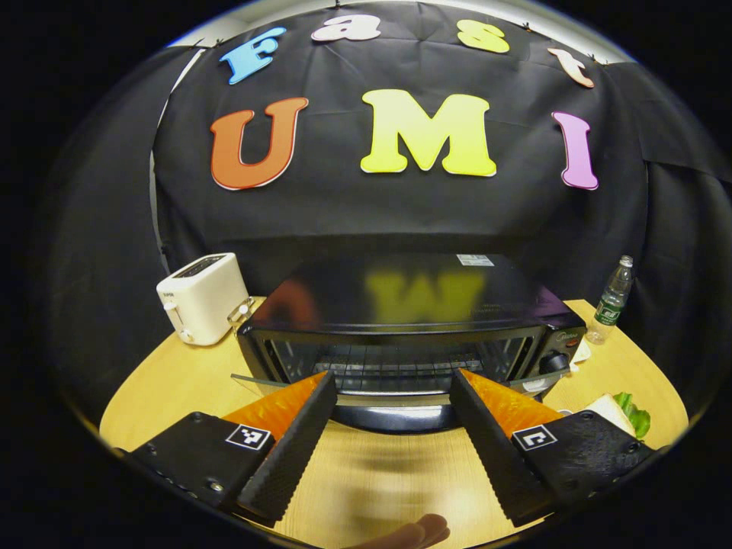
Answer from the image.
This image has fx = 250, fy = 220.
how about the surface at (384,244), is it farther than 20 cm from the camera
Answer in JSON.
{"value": true}

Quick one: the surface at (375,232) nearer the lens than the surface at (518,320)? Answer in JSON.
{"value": false}

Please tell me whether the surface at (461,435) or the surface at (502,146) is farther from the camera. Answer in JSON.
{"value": "surface at (502,146)"}

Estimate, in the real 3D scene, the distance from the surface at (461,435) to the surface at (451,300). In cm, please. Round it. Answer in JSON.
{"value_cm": 19}

